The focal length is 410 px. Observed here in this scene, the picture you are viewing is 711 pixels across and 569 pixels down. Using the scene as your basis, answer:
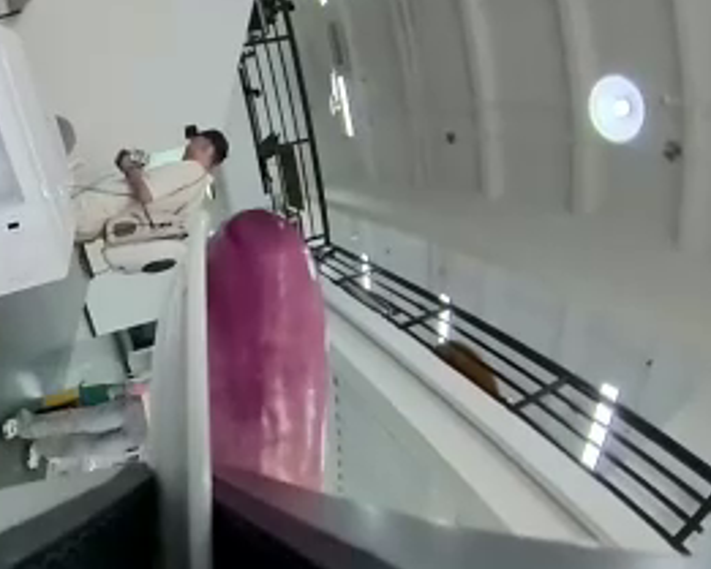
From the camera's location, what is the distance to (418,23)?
21.312 feet

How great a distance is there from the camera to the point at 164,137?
336.3 cm

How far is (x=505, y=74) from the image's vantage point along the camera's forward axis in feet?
18.875

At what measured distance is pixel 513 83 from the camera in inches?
224.97

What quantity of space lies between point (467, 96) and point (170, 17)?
4.761m

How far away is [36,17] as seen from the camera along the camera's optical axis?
2311 millimetres

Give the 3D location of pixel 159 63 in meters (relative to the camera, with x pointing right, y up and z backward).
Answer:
(-1.582, 2.001, -3.076)

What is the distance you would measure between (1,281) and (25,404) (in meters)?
2.529

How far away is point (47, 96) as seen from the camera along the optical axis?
2.621m

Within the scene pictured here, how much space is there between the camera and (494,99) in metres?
6.056

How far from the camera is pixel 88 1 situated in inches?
99.32

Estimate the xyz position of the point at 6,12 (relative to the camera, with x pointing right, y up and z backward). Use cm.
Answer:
(-252.6, 227.9, -206.7)

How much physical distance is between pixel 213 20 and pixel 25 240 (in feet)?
11.842

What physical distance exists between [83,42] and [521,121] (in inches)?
218.12

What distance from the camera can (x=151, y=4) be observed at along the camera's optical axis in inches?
111.77

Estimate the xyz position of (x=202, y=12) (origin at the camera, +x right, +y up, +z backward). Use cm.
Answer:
(-116.6, 247.8, -311.8)
